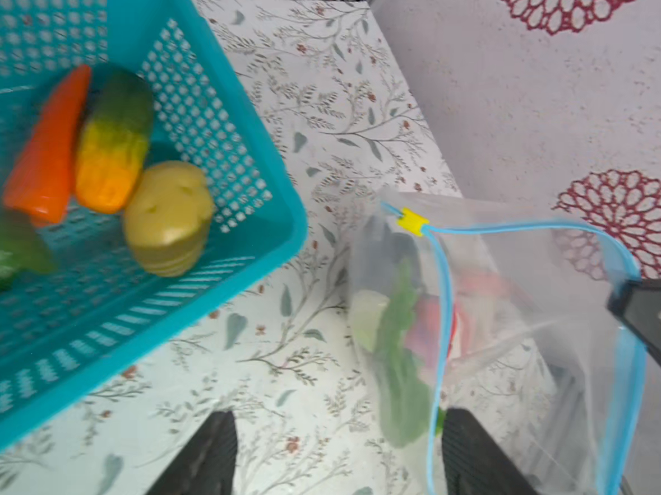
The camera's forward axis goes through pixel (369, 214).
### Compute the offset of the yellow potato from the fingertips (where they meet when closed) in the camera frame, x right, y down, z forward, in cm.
(-13.5, -4.9, 20.6)

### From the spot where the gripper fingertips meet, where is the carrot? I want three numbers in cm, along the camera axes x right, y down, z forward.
(-21.6, -9.7, 19.1)

